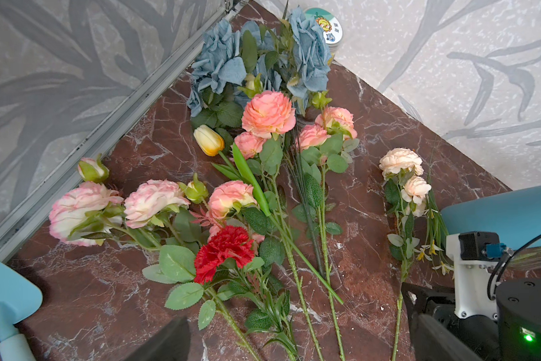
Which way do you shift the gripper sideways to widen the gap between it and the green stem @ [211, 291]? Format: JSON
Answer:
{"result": "right"}
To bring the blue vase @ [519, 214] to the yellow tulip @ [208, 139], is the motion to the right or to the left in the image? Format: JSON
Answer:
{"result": "left"}
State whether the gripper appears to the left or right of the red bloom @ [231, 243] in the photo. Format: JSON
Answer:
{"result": "right"}
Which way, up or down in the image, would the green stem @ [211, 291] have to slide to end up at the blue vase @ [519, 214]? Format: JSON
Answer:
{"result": "up"}
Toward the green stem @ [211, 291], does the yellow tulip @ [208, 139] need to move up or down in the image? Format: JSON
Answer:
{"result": "down"}
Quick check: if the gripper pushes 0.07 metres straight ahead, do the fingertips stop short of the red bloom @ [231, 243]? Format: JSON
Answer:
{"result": true}
